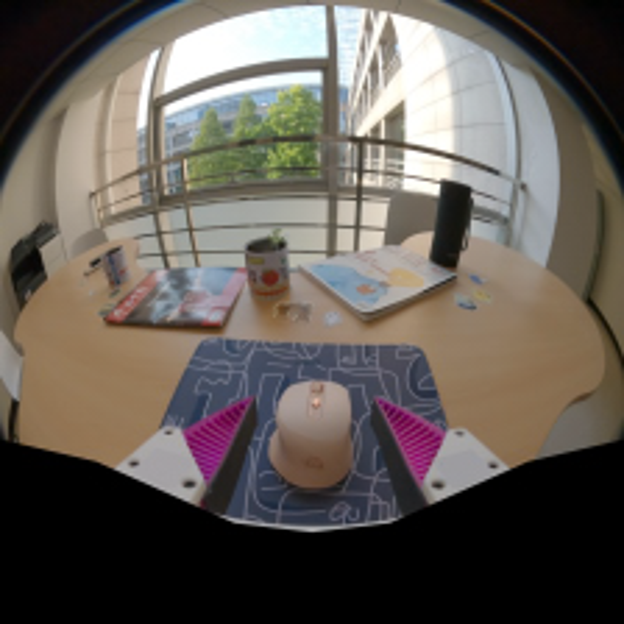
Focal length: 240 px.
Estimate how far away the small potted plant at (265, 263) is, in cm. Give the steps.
Real size: about 6.7 cm
Edges: (246, 263), (288, 263)
Size in the image = 288 - 246 = 42 px
Depth = focal length * real size / size in the image = 240 * 6.7 / 42 = 38.3 cm
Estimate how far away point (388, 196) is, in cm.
153.5
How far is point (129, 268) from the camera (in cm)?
55.0
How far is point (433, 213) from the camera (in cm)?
112.7
